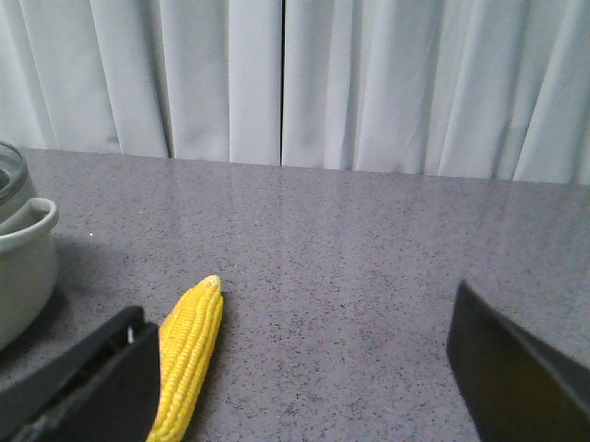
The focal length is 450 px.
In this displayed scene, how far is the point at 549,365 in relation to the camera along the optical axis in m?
0.080

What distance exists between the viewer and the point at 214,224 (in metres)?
0.602

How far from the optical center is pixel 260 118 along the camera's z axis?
0.756 metres

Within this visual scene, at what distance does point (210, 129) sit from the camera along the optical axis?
78.0 centimetres

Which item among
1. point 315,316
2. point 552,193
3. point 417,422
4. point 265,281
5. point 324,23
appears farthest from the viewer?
point 552,193

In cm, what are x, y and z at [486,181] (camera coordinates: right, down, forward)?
(32.1, -4.7, 75.5)

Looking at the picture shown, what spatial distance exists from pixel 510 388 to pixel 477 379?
0.55 inches

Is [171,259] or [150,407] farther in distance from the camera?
[171,259]

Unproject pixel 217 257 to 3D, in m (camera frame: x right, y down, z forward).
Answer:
(-0.089, 0.055, 0.535)

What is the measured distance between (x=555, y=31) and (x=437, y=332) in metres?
0.495

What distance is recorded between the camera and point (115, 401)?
0.307 feet

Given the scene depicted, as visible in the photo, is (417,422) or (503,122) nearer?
(417,422)

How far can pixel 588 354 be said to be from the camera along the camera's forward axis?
1.365 feet

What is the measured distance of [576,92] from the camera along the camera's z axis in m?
0.686

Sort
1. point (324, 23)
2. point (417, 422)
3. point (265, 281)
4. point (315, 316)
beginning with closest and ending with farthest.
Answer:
point (417, 422) < point (315, 316) < point (265, 281) < point (324, 23)

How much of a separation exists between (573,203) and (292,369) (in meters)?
0.545

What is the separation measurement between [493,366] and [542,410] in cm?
1.7

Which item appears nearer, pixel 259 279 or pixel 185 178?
pixel 259 279

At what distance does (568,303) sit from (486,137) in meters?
0.333

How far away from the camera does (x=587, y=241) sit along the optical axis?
595 millimetres

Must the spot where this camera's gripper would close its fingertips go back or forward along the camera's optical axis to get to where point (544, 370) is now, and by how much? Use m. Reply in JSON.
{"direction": "back", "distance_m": 0.038}

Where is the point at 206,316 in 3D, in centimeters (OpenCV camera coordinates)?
(-7.3, 9.0, 38.7)

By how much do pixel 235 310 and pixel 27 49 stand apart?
23.48 inches

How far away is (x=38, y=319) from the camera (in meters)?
0.433

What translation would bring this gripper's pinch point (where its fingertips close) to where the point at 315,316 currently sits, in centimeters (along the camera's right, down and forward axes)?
(2.0, 7.3, 33.3)

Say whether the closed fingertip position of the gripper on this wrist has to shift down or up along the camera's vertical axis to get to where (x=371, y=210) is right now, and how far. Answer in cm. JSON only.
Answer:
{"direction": "up", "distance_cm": 3.2}

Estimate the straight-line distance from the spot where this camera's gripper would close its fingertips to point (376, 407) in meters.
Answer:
0.279
